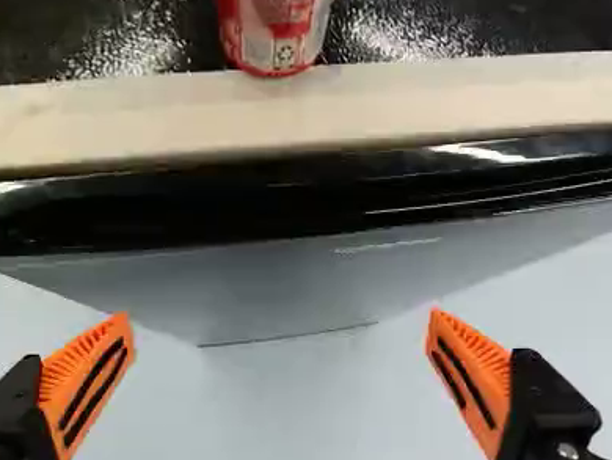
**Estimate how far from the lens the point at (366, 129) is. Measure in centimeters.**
20.3 centimeters

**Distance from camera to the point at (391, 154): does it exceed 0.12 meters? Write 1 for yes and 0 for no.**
1

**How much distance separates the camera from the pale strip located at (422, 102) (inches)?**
8.4 inches

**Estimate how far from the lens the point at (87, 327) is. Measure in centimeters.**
86.8 centimeters

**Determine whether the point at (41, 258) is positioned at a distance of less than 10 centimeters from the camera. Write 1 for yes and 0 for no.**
0

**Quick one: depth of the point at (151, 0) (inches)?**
8.5 inches

